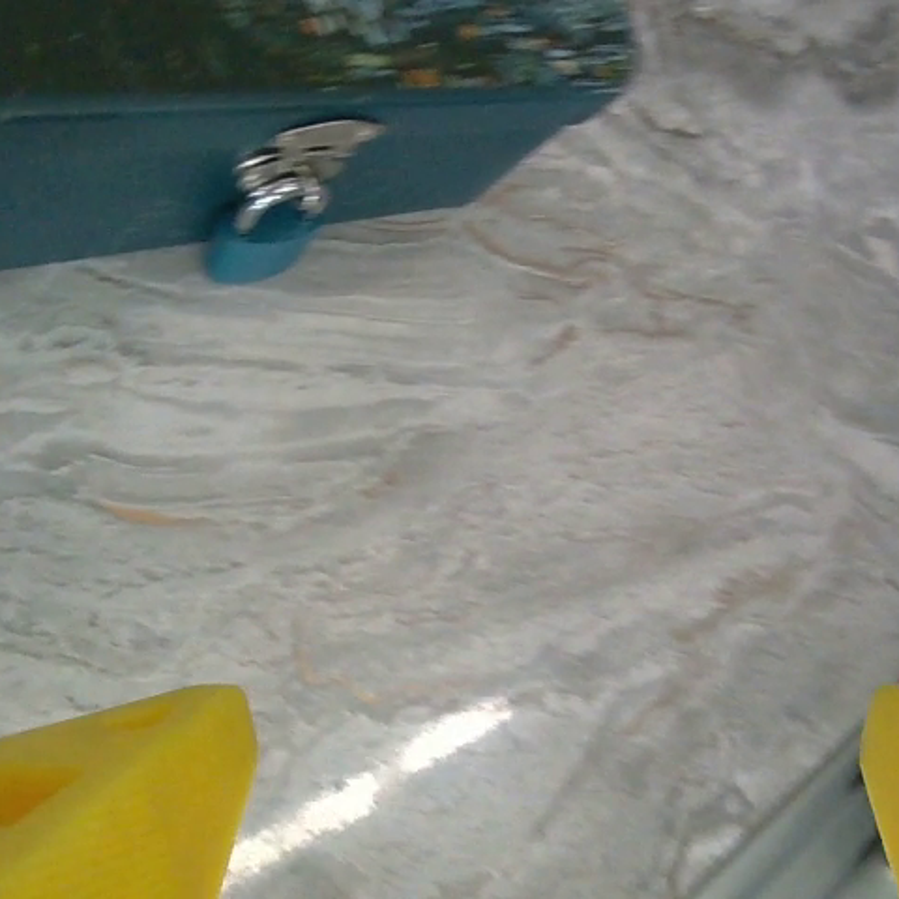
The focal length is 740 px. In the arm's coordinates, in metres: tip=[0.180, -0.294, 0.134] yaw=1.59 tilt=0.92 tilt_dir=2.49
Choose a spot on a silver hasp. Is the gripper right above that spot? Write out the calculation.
Silver hasp: pixel (319, 143)
Where the gripper would land: (252, 666)
Gap right in the picture ≈ -0.017 m (as if seen from straight overhead; perspective puts the point's pixel right of the landing spot)
Gap up in the picture ≈ 0.102 m
Picture right, in the arm's axes = (cos(yaw), sin(yaw)) = (cos(1.59), sin(1.59)) = (-0.019, 1.000)
Picture up, in the arm's axes = (-sin(yaw), cos(yaw)) = (-1.000, -0.019)
Move = gap right · picture right + gap up · picture up = -0.017 · (-0.019, 1.000) + 0.102 · (-1.000, -0.019) = (-0.102, -0.019) m
Target = tip + move = (0.180, -0.294) + (-0.102, -0.019) = (0.078, -0.313) m
Length of the move = √((-0.102)² + (-0.019)²) = 0.104 m
Lined up (within 0.02 m)? 0.104 ≥ 0.02, so no
